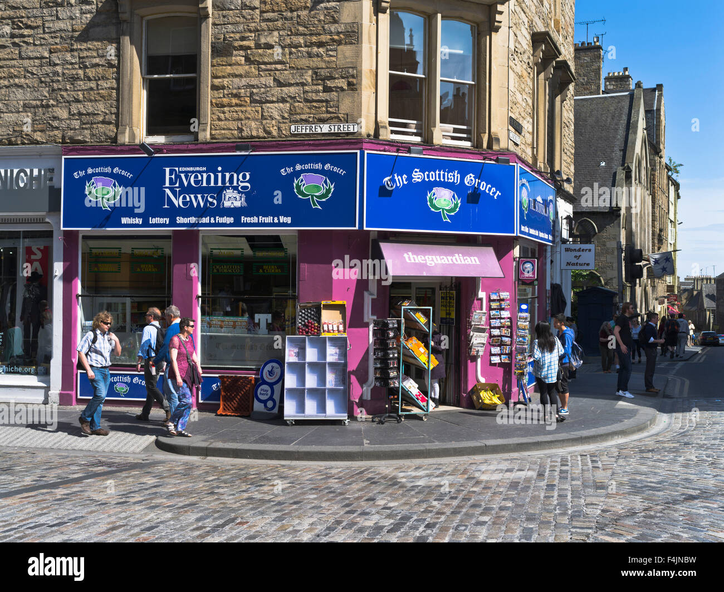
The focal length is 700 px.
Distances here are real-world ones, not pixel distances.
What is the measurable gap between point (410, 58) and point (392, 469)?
7391 mm

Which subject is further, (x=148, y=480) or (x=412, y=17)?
(x=412, y=17)

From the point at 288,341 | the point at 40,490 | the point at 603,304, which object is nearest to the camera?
the point at 40,490

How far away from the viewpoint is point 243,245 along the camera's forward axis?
12.3 m

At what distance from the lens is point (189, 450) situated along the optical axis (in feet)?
31.0

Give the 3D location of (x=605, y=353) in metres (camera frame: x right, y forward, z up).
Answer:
(7.58, 21.73, -1.79)

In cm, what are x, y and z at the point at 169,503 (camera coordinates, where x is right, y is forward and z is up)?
(-184, 664, -198)

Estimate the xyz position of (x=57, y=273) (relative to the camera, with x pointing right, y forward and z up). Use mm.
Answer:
(-5639, 12906, 413)

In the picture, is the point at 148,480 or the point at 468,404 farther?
the point at 468,404

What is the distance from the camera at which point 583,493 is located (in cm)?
708

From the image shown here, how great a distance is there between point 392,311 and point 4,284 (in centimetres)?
758

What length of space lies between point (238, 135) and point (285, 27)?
199cm

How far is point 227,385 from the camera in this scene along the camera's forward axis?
12.0m

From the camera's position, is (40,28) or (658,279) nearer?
(40,28)

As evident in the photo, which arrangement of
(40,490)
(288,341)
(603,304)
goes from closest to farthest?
(40,490)
(288,341)
(603,304)

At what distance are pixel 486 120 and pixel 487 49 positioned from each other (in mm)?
1279

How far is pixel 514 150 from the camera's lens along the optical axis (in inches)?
524

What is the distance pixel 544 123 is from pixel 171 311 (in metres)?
10.1

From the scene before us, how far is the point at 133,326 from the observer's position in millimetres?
12961

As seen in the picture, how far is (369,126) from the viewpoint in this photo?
38.3 ft

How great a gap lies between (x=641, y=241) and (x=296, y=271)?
117 feet

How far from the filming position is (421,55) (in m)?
12.4

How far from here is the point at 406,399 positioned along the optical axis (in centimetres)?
1159
